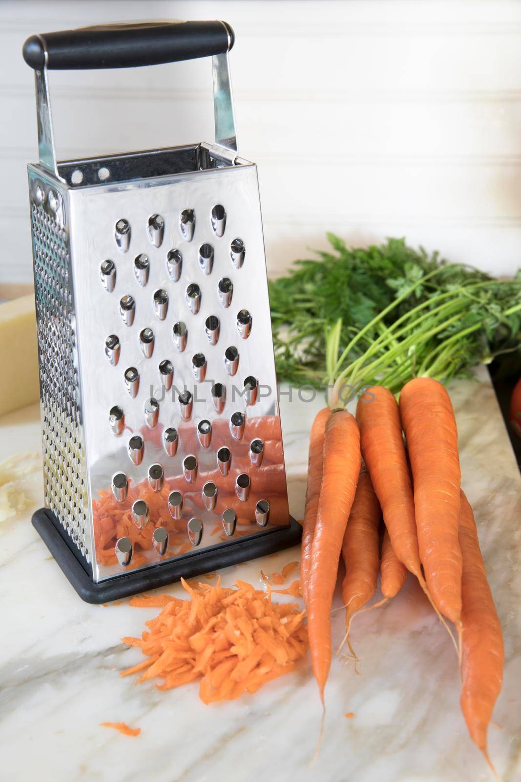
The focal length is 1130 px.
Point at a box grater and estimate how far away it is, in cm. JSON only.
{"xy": [152, 338], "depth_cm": 48.0}
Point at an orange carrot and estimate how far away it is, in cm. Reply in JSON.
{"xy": [330, 534], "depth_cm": 50.1}
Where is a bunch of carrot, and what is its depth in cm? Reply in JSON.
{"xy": [407, 531], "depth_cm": 50.6}
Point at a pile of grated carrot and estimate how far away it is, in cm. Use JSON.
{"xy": [218, 639], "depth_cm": 46.0}
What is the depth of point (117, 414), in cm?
48.3
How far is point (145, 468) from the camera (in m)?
0.495
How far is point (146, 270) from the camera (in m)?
0.470
